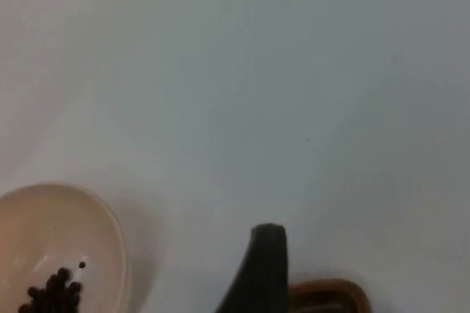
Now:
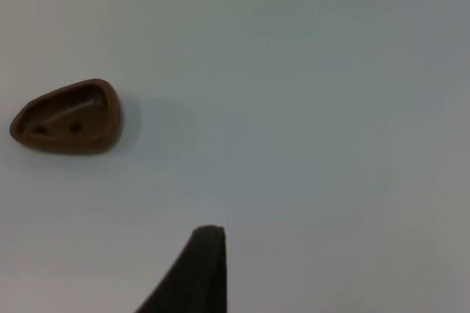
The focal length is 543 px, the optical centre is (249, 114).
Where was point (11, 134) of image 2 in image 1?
out of view
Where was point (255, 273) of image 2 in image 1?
out of view
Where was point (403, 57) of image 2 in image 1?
out of view
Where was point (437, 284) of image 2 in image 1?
out of view
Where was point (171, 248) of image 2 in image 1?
out of view
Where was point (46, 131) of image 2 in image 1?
out of view
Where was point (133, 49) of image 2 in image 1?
[398, 220]
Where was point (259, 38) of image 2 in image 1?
out of view
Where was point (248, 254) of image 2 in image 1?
out of view
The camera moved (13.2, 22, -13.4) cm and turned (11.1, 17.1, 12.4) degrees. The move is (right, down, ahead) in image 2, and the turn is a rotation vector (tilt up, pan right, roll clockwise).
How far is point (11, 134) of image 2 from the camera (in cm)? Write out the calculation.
Same point in image 1: out of view, so can't triangulate
Depth by eye ≈ 47.2 cm
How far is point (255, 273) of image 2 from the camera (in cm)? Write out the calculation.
Same point in image 1: out of view, so can't triangulate
Depth by eye ≈ 39.7 cm
